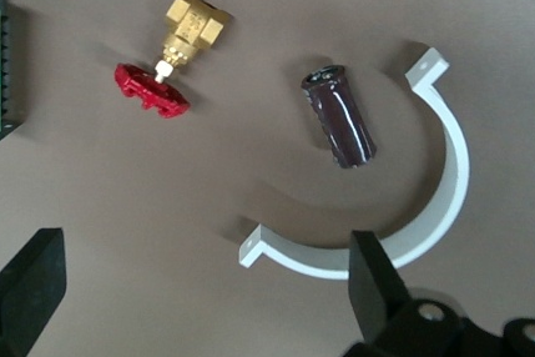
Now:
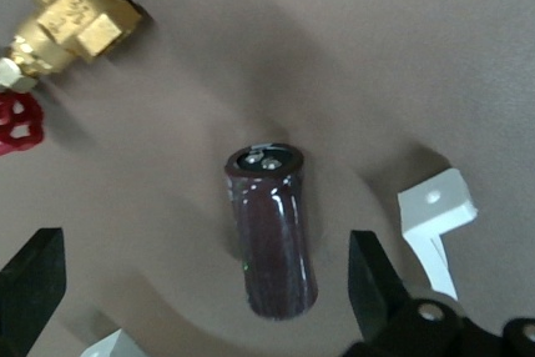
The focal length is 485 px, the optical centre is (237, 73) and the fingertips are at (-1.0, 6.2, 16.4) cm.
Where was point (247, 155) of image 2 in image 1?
[311, 77]
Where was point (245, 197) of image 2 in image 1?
[317, 97]
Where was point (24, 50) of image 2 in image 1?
[172, 51]
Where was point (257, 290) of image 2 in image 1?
[341, 151]
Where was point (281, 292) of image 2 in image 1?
[354, 149]
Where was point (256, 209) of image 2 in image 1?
[325, 100]
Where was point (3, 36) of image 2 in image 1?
[142, 55]
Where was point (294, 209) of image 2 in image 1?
[348, 98]
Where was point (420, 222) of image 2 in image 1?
[420, 80]
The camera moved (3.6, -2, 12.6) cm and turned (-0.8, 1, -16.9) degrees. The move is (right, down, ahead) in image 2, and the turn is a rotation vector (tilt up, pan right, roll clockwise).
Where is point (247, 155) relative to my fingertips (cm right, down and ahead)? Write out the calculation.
Match in image 1: (311, 77)
Lens distortion: small
Without the rotation = (311, 77) rotated by (0.8, -1, 16.9) degrees = (299, 90)
Parallax in y = 90 - 155 = -65 px
Pixels from centre = 90 - 73 = 17 px
Depth = (focal length * move down - pixels from centre * move ahead) / parallax = (485 * (-2) - 17 * 12.6) / (-65) = (-970 - 214.2) / (-65) = -1184.2 / (-65) = 18.2 cm
Right of the camera = (x - centre x) * depth / focal length = (247 - 237) * 18.2 / 485 = 0.4 cm
Down from the camera = (y - centre y) * depth / focal length = (155 - 73) * 18.2 / 485 = 3.1 cm
From the fingertips = (right, down, depth) - fingertips = (0.4, 3.1, 18.2) - (-1.0, 6.2, 16.4) = (1.4, -3.1, 1.8) cm
Would the fingertips close on that exact spot? no
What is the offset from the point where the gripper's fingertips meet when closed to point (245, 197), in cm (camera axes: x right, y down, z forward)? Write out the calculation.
Match in image 1: (317, 97)
Lens distortion: small
Without the rotation = (317, 97) rotated by (0.8, -1, 16.9) degrees = (299, 111)
Parallax in y = 111 - 197 = -86 px
Pixels from centre = 111 - 73 = 38 px
Depth = (focal length * move down - pixels from centre * move ahead) / parallax = (485 * (-2) - 38 * 12.6) / (-86) = (-970 - 478.8) / (-86) = -1448.8 / (-86) = 16.8 cm
Right of the camera = (x - centre x) * depth / focal length = (245 - 237) * 16.8 / 485 = 0.3 cm
Down from the camera = (y - centre y) * depth / focal length = (197 - 73) * 16.8 / 485 = 4.3 cm
From the fingertips = (right, down, depth) - fingertips = (0.3, 4.3, 16.8) - (-1.0, 6.2, 16.4) = (1.3, -1.9, 0.4) cm
Would the fingertips close on that exact spot? no
